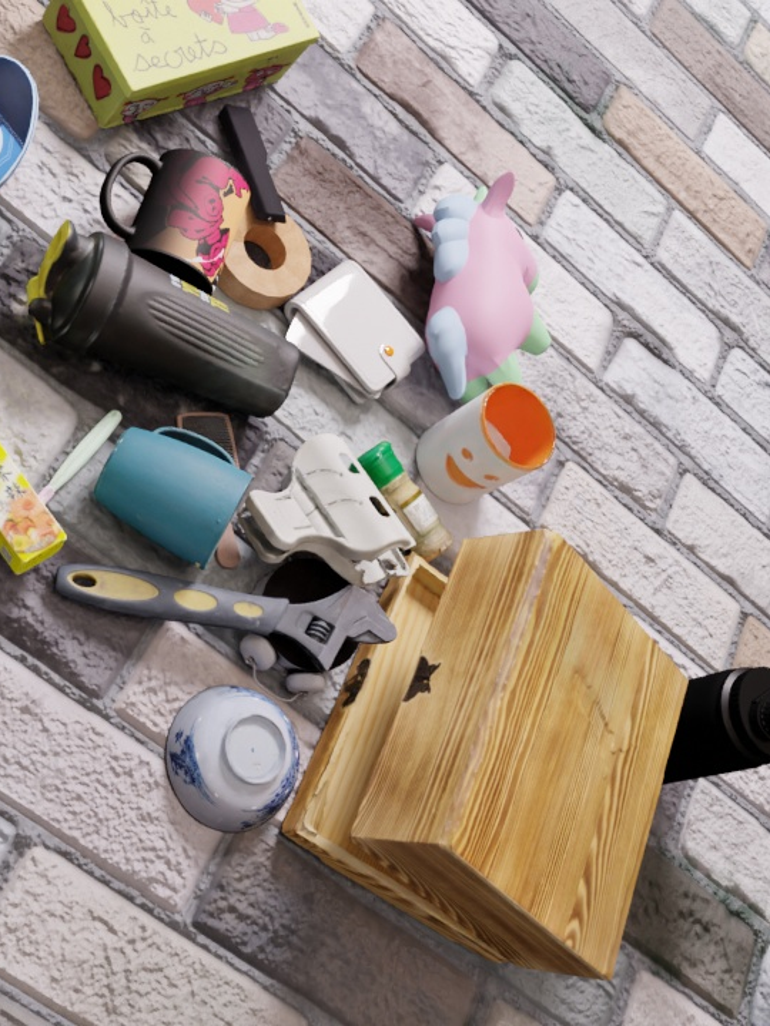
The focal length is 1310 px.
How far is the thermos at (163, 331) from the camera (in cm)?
105.7
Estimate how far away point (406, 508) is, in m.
1.13
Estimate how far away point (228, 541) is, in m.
1.07
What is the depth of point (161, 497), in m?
0.98
